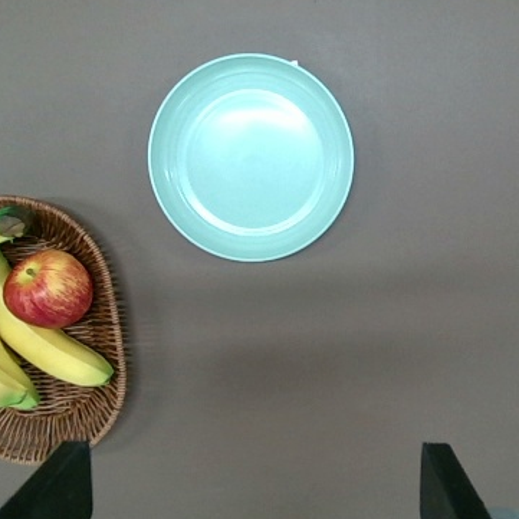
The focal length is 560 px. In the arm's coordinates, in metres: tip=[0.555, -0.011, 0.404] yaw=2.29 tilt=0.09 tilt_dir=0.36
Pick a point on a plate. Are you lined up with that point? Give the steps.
Plate: pixel (249, 140)
Going straight down, the gripper lands at: (294, 240)
Offset right in the image ~ -0.043 m
Offset up in the image ~ 0.099 m
Image right, in the arm's axes = (cos(yaw), sin(yaw)) = (cos(2.29), sin(2.29)) = (-0.659, 0.752)
Image up, in the arm's axes = (-sin(yaw), cos(yaw)) = (-0.752, -0.659)
Move = offset right * image right + offset up * image up = -0.043 * (-0.659, 0.752) + 0.099 * (-0.752, -0.659) = (-0.046, -0.098) m
Goal = tip + move = (0.555, -0.011) + (-0.046, -0.098) = (0.509, -0.109) m
Distance to move = sqrt((-0.046)**2 + (-0.098)**2) = 0.108 m
Lined up (within 0.02 m)? 0.108 >= 0.02, so no
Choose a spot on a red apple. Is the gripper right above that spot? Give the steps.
Red apple: pixel (48, 288)
Going straight down, the gripper lands at: (294, 240)
Offset right in the image ~ -0.229 m
Offset up in the image ~ -0.034 m
Image right, in the arm's axes = (cos(yaw), sin(yaw)) = (cos(2.29), sin(2.29)) = (-0.659, 0.752)
Image up, in the arm's axes = (-sin(yaw), cos(yaw)) = (-0.752, -0.659)
Move = offset right * image right + offset up * image up = -0.229 * (-0.659, 0.752) + (-0.034) * (-0.752, -0.659) = (0.176, -0.150) m
Goal = tip + move = (0.555, -0.011) + (0.176, -0.150) = (0.731, -0.161) m
Distance to move = sqrt(0.176**2 + (-0.150)**2) = 0.231 m
Lined up (within 0.02 m)? 0.231 >= 0.02, so no
